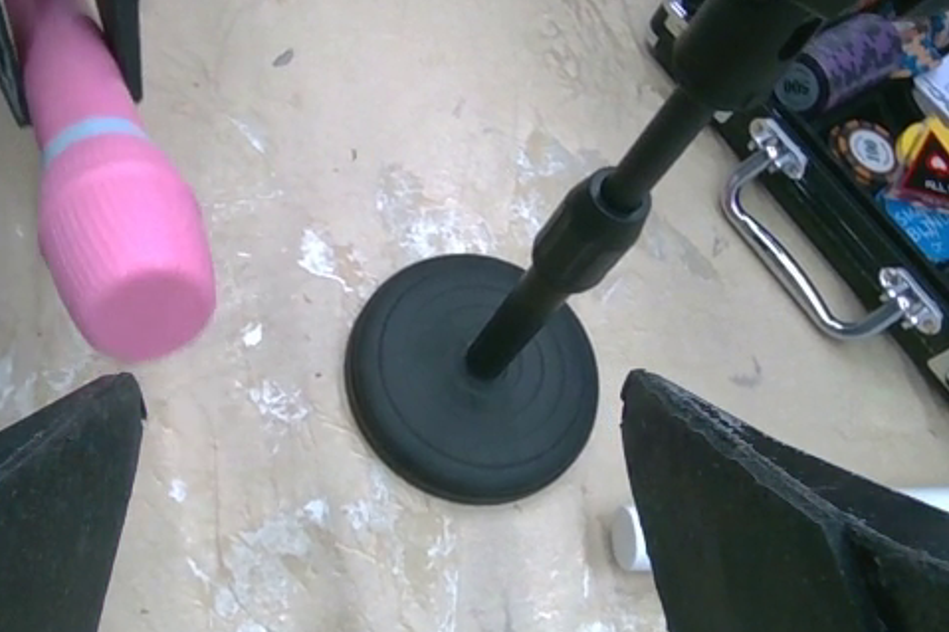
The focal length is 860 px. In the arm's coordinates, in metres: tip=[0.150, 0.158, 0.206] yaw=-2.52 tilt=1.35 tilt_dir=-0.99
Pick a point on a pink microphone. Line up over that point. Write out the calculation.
Pink microphone: at (121, 236)
Spot straight below the gripper: (274, 627)
Offset right in the picture ~ -0.056 m
Offset up in the picture ~ 0.070 m
Picture right, in the arm's axes = (cos(yaw), sin(yaw)) = (cos(-2.52), sin(-2.52)) = (-0.813, -0.582)
Picture up, in the arm's axes = (-sin(yaw), cos(yaw)) = (0.582, -0.813)
Move = offset right * picture right + offset up * picture up = -0.056 * (-0.813, -0.582) + 0.070 * (0.582, -0.813) = (0.086, -0.024) m
Target = tip + move = (0.150, 0.158) + (0.086, -0.024) = (0.236, 0.134) m
Distance to move = sqrt(0.086**2 + (-0.024)**2) = 0.089 m
Lined up already (within 0.02 m)? 0.089 >= 0.02, so no
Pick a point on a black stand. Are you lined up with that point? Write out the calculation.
Black stand: at (472, 367)
Spot straight below the gripper: (274, 627)
Offset right in the picture ~ 0.072 m
Offset up in the picture ~ 0.100 m
Picture right, in the arm's axes = (cos(yaw), sin(yaw)) = (cos(-2.52), sin(-2.52)) = (-0.813, -0.582)
Picture up, in the arm's axes = (-sin(yaw), cos(yaw)) = (0.582, -0.813)
Move = offset right * picture right + offset up * picture up = 0.072 * (-0.813, -0.582) + 0.100 * (0.582, -0.813) = (0.000, -0.123) m
Target = tip + move = (0.150, 0.158) + (0.000, -0.123) = (0.150, 0.035) m
Distance to move = sqrt(0.000**2 + (-0.123)**2) = 0.123 m
Lined up (within 0.02 m)? 0.123 >= 0.02, so no
